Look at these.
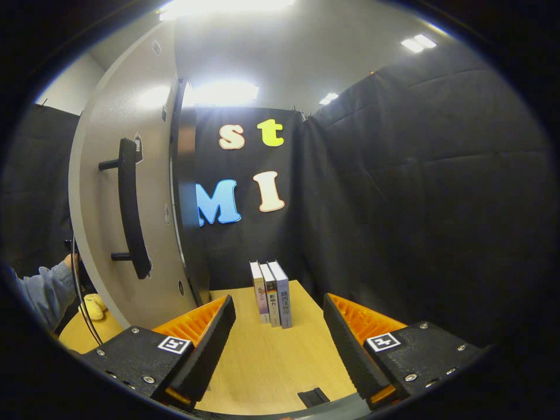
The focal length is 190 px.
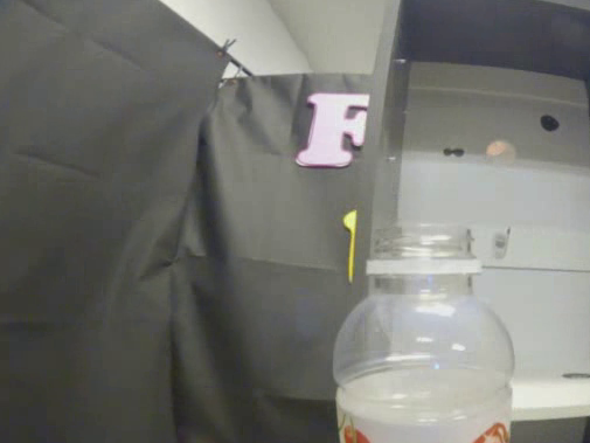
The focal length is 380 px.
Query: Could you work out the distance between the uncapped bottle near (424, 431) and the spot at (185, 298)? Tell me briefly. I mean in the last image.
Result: Close to 119.7 centimeters.
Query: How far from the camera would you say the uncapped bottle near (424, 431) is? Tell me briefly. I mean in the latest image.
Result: Estimated at 8.6 centimeters.
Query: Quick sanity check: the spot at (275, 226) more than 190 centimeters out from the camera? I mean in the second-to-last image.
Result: No.
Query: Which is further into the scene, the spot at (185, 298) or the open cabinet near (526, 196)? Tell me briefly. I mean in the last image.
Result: The spot at (185, 298) is more distant.
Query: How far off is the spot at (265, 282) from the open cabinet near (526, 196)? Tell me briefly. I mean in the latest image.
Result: It comes to 78.5 centimeters.
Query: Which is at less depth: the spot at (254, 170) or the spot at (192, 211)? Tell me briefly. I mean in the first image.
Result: Should be the spot at (192, 211).
